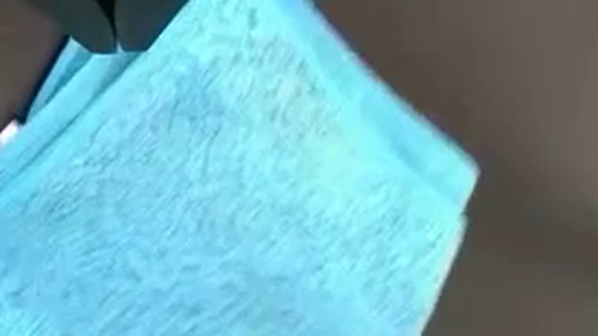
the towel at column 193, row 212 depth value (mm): 210
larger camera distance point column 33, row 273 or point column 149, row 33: point column 33, row 273
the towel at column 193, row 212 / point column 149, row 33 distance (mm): 120
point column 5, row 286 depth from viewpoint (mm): 181
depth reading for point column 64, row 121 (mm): 185
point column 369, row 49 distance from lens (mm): 242
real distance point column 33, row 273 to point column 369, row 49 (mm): 130
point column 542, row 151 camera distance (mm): 291
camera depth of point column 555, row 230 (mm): 307
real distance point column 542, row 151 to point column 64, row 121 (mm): 189
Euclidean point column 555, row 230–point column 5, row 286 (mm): 220
